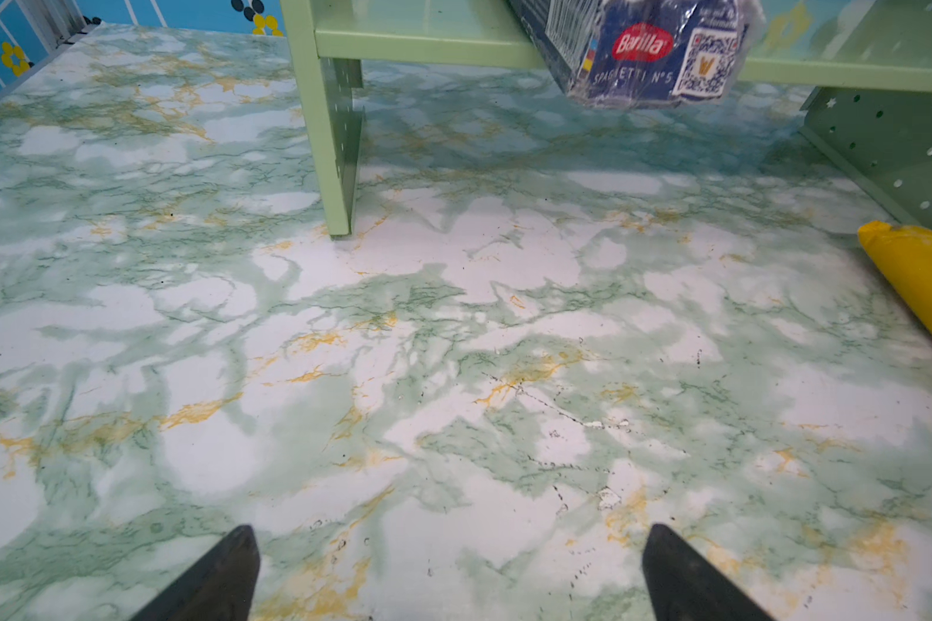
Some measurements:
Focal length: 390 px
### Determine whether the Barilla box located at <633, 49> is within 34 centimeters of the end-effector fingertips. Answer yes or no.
Yes

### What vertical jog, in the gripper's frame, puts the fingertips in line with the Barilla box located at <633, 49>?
10.4 centimeters up

